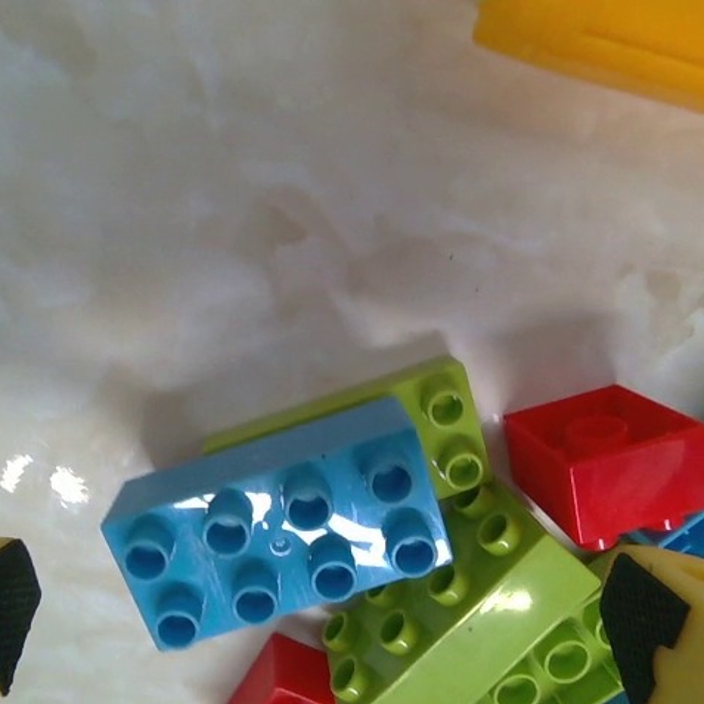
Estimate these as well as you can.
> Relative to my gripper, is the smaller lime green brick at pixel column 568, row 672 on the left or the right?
Right
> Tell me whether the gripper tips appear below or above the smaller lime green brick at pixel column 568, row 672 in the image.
Above
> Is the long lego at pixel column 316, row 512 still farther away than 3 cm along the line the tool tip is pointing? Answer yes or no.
No
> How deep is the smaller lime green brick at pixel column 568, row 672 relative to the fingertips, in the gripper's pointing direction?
3.3 cm
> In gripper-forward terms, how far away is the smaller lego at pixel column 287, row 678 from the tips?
2.4 cm
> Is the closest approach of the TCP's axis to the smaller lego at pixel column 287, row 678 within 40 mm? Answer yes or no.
No
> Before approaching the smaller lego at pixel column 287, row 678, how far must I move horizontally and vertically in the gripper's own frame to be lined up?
Left 0.7 cm, then down 6.1 cm
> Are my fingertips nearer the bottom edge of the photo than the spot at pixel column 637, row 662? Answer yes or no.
No
